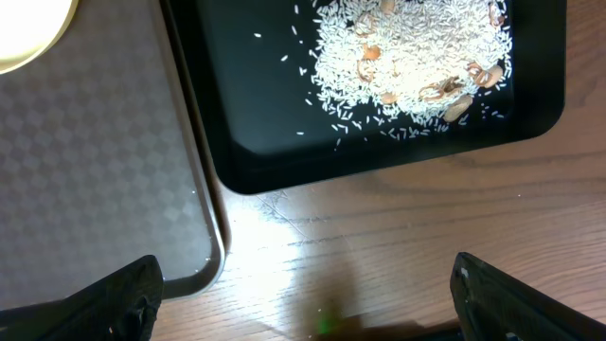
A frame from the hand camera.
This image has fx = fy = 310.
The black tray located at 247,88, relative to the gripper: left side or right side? Confirmed: left.
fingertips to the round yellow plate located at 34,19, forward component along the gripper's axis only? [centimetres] Still 18.7 cm.
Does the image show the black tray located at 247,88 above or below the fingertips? In the image, the black tray located at 247,88 is above the fingertips.
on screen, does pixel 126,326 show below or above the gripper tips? In the frame, pixel 126,326 is below the gripper tips.
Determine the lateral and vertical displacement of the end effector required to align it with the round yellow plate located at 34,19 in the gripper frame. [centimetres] Move the gripper 20.5 cm left and 7.8 cm up.
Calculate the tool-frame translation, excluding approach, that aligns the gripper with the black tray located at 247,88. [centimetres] To center the black tray located at 247,88 on the tool axis, the gripper moves 4.5 cm left and 2.6 cm up.
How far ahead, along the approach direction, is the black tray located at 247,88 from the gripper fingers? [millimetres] The black tray located at 247,88 is 190 mm ahead.
